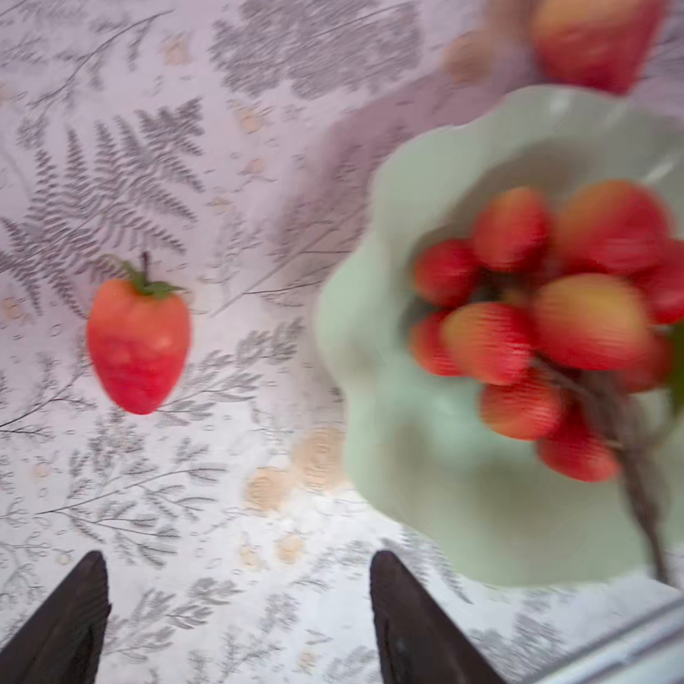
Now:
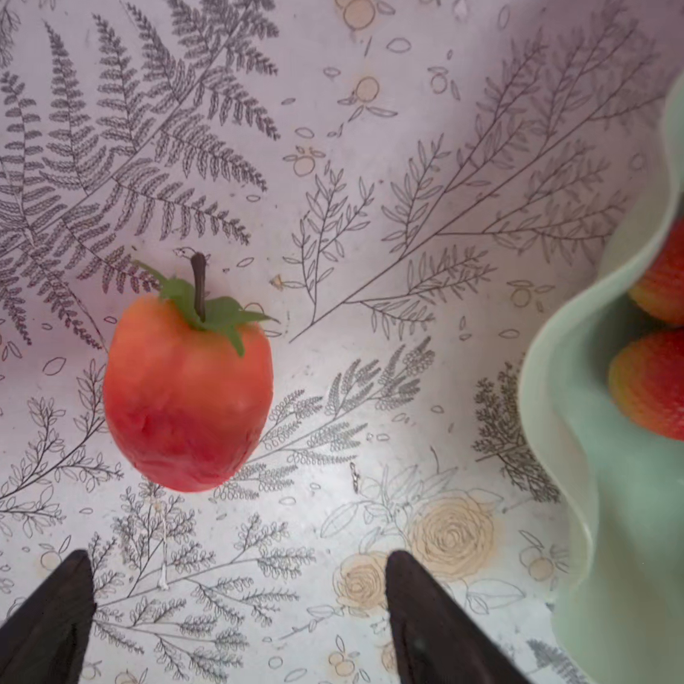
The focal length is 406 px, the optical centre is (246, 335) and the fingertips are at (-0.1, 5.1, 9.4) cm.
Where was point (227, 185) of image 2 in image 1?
[171, 219]
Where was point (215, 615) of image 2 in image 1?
[157, 514]
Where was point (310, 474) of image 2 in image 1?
[223, 409]
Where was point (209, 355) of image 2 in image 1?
[147, 308]
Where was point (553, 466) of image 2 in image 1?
[339, 374]
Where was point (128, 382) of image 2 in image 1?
[98, 327]
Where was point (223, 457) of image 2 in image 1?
[154, 376]
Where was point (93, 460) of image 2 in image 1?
[77, 396]
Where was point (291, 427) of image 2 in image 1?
[211, 375]
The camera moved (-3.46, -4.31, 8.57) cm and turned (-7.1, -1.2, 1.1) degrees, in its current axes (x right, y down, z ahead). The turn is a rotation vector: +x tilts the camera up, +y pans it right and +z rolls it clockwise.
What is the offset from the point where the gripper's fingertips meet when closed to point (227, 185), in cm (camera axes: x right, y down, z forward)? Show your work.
Same point in image 1: (171, 219)
Lens distortion: small
Corrected for the turn = (171, 219) rotated by (7.1, 1.2, -1.1) degrees = (174, 164)
Shift in x = 174 − 227 = -53 px
Pixels from centre = 174 − 246 = -72 px
Depth = (focal length × move right − pixels from centre × move ahead) ÷ shift = (406 × (-3.46) − (-72) × 8.57) ÷ (-53) = (-1404.76 − (-617.04)) ÷ (-53) = -787.72 ÷ (-53) = 14.9 cm
Right of the camera ≈ -0.7 cm
Down from the camera ≈ -5.1 cm
From the fingertips = (right, down, depth) − fingertips = (-0.7, -5.1, 14.9) − (-0.1, 5.1, 9.4) = (-0.6, -10.2, 5.5) cm
Between the fingers? no
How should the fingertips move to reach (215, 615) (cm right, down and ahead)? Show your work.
Same point in image 1: (157, 514)
Lens distortion: small
Corrected for the turn = (157, 514) rotated by (7.1, 1.2, -1.1) degrees = (172, 458)
Shift in y = 458 − 615 = -157 px
Pixels from centre = 458 − 335 = 123 px
Depth = (focal length × move down − pixels from centre × move ahead) ÷ shift = (406 × (-4.31) − 123 × 8.57) ÷ (-157) = (-1749.86 − 1054.11) ÷ (-157) = -2803.97 ÷ (-157) = 17.9 cm
Right of the camera ≈ -1.4 cm
Down from the camera ≈ 11.6 cm
From the fingertips = (right, down, depth) − fingertips = (-1.4, 11.6, 17.9) − (-0.1, 5.1, 9.4) = (-1.3, 6.5, 8.5) cm
Between the fingers? no
